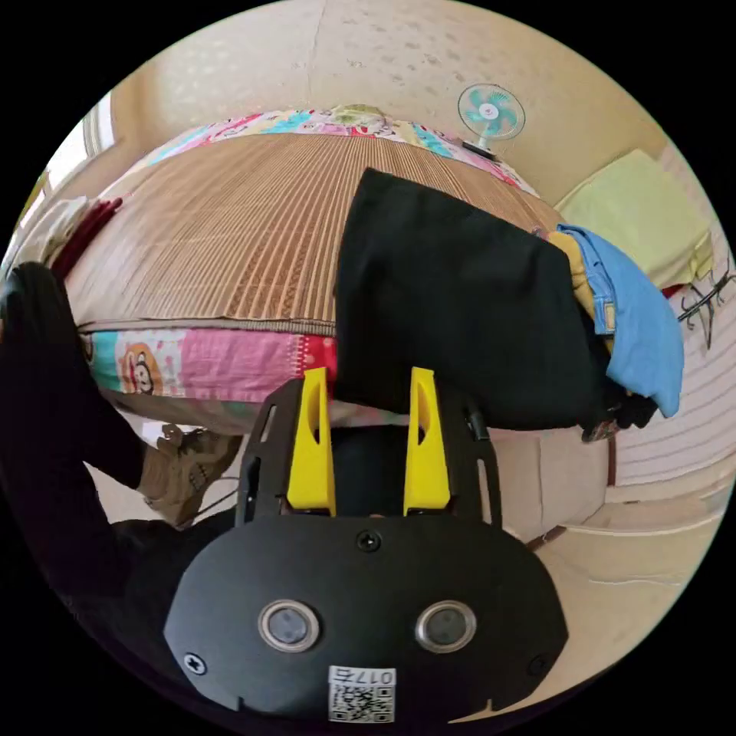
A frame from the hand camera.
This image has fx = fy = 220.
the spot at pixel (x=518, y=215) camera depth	0.38 m
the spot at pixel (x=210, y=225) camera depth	0.20 m
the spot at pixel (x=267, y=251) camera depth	0.20 m
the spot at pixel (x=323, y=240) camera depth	0.21 m
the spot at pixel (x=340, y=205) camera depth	0.24 m
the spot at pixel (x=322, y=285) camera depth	0.19 m
